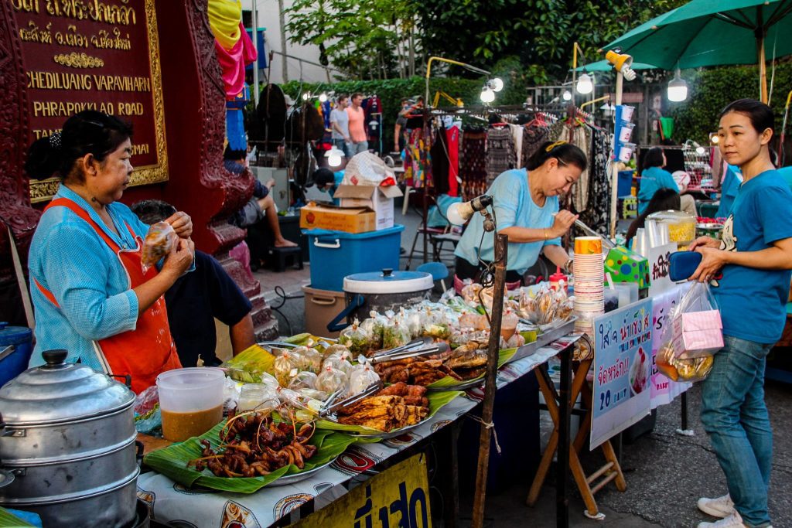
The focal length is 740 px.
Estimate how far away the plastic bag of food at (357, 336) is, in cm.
308.0
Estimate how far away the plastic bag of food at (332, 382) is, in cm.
252.9
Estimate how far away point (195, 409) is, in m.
2.162
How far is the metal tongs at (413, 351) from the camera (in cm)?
291.6
